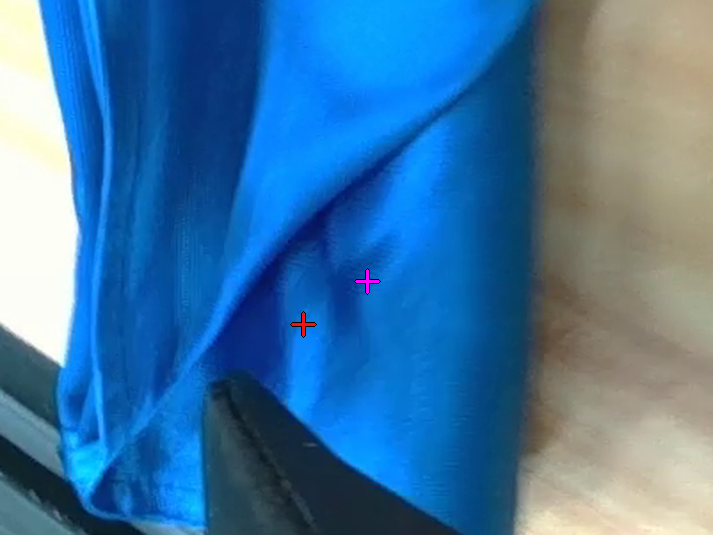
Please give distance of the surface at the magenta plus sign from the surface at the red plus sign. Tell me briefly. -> I get 0.5 inches.
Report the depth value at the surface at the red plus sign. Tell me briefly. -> Roughly 6.8 inches from the viewpoint.
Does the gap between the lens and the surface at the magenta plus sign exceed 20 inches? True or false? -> False.
